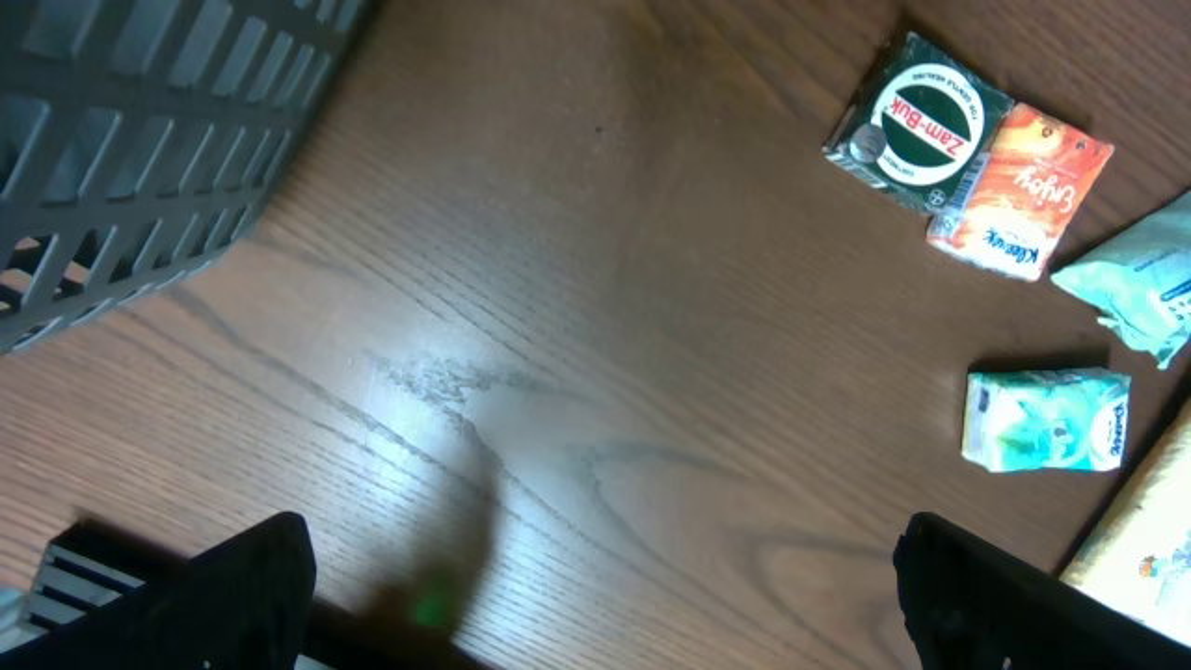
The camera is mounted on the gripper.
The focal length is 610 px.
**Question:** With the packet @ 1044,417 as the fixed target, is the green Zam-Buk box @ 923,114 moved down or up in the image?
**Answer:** down

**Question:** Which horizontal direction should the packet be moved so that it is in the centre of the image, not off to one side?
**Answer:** left

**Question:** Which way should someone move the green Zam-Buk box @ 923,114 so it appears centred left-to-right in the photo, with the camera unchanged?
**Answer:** left

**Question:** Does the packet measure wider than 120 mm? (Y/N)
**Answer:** N

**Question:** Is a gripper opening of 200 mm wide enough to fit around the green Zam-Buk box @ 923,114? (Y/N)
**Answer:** Y

